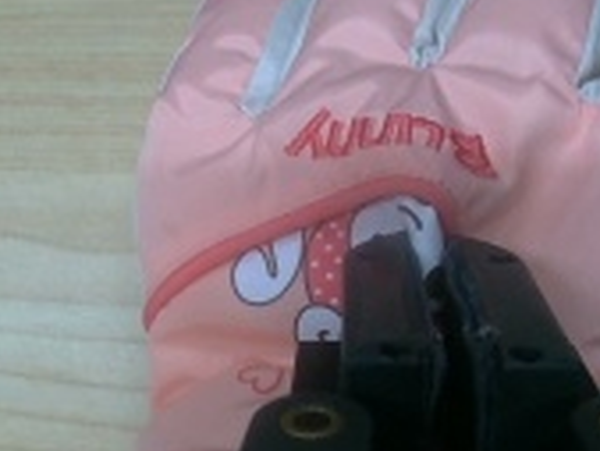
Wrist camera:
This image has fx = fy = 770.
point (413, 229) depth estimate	103 mm
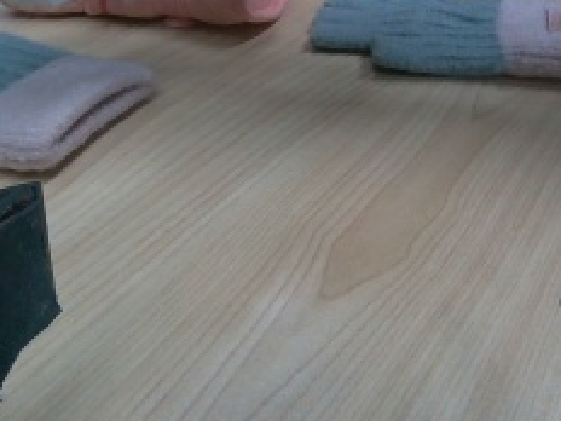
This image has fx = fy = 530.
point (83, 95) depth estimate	216 mm
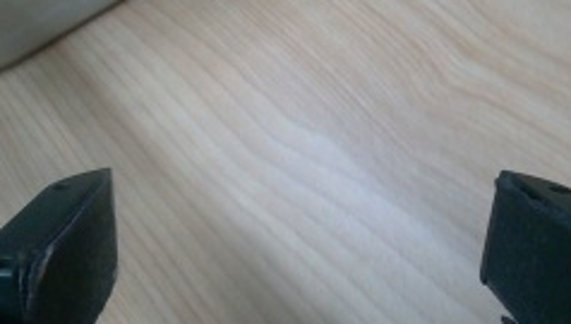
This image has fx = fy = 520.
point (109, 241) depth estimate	92 mm
